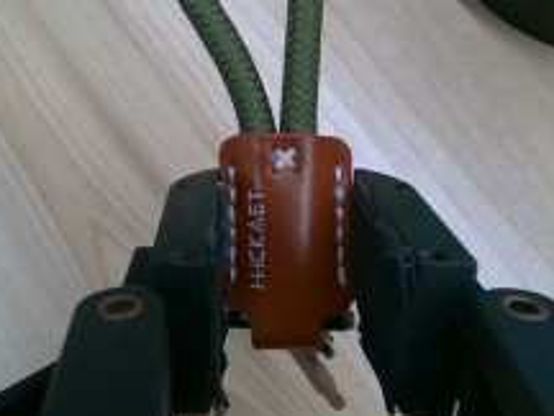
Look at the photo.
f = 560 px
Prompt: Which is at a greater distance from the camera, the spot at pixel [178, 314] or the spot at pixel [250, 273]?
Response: The spot at pixel [250, 273]

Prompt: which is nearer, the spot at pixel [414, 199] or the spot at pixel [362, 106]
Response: The spot at pixel [414, 199]

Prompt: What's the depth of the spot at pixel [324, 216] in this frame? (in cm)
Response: 9.7cm

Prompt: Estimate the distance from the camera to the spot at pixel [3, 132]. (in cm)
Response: 22.4cm

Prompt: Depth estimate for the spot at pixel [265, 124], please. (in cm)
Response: 10.4cm

